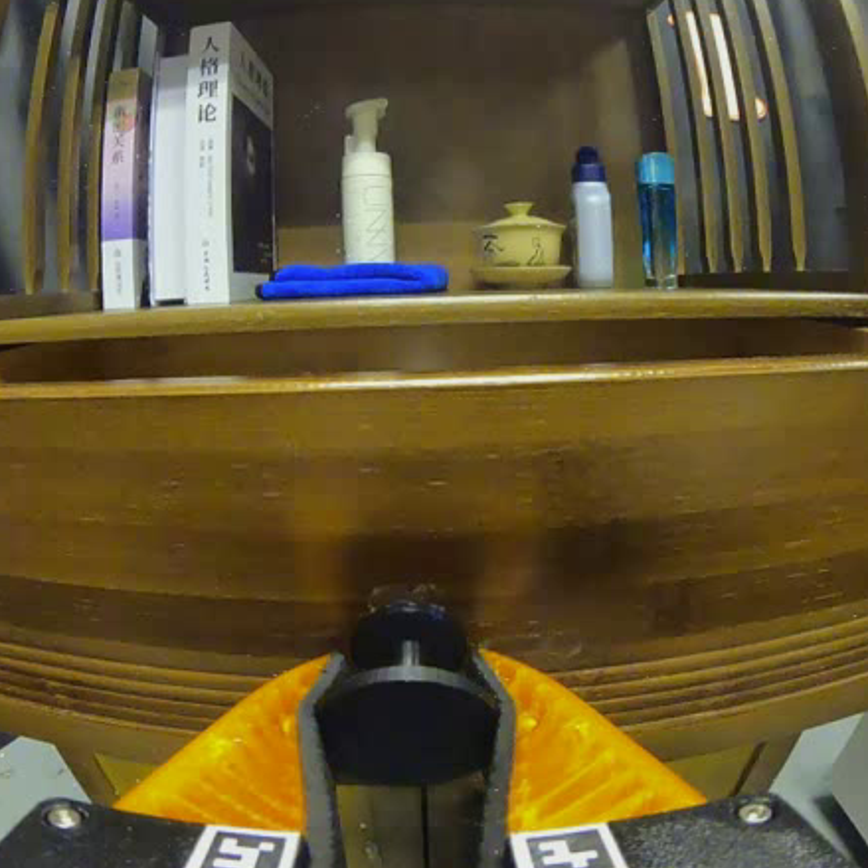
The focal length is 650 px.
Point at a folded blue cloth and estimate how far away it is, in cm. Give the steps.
Location: (354, 281)
Opposite edges: (265, 283), (447, 278)
Apparent size = sqrt((447 - 265)^2 + (283 - 278)^2) = 182 px
True size: about 14.0 cm
Depth = focal length * true size / apparent size = 650 * 14.0 / 182 = 50.0 cm
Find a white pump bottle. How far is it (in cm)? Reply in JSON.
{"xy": [364, 184], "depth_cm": 51.5}
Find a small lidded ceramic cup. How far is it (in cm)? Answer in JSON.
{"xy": [520, 248], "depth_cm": 51.0}
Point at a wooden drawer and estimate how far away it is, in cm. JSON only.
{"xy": [420, 505], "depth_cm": 14.7}
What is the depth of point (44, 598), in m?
0.164
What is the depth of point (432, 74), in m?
0.591
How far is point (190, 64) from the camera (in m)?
0.434
